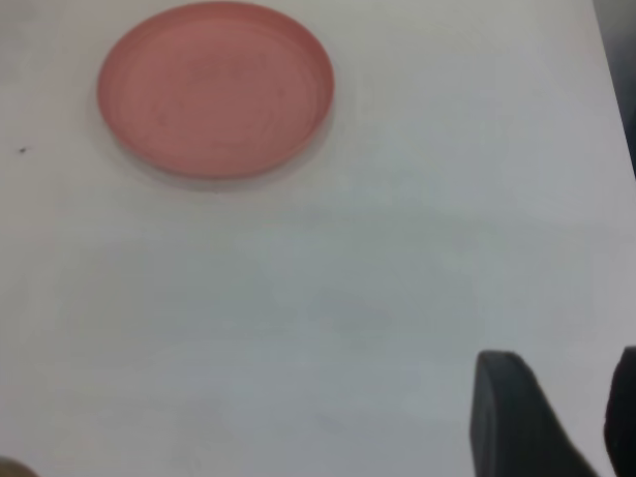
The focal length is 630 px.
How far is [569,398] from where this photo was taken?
1.446 ft

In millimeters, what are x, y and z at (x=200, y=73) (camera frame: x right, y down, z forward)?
(-109, -152, 585)

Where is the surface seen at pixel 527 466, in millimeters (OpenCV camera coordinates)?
(28, 31, 86)

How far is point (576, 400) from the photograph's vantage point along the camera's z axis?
0.440 meters

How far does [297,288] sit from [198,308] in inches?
2.98

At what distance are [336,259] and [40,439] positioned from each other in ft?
0.790

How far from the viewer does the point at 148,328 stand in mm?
457

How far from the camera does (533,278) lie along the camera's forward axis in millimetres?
491

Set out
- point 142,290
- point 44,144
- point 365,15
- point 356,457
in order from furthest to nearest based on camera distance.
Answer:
point 365,15, point 44,144, point 142,290, point 356,457

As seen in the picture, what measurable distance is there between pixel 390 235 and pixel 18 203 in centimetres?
30.1

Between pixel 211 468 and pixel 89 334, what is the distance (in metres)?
0.132

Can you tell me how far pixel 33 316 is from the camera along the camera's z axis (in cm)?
45.9

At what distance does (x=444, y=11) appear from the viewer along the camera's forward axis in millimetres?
653

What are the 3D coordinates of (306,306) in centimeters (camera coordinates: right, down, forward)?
(-0.9, 5.1, 47.1)

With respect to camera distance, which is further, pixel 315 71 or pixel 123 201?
pixel 315 71

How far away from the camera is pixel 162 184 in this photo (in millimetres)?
524

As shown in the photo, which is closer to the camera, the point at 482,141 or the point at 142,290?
the point at 142,290

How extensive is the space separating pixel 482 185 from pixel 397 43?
0.598 ft

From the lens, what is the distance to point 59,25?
618mm

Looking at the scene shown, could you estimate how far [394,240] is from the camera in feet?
1.658

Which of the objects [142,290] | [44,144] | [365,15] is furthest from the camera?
[365,15]

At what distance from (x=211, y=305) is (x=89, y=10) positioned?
0.353 metres

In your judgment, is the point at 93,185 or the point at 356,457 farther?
the point at 93,185
